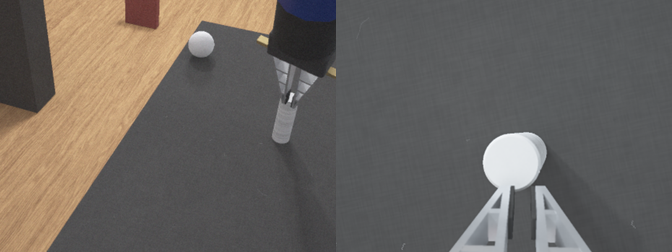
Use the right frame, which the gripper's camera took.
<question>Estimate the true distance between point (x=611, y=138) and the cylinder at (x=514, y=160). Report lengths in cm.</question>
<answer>Roughly 8.6 cm</answer>
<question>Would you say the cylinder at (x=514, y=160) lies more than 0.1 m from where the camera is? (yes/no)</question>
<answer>Yes</answer>
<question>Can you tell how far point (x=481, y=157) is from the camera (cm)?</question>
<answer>Roughly 22.1 cm</answer>
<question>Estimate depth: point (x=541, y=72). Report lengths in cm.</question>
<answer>Roughly 21.6 cm</answer>
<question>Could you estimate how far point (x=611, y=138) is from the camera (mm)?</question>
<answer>Roughly 210 mm</answer>
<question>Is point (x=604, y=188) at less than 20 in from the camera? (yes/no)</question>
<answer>Yes</answer>
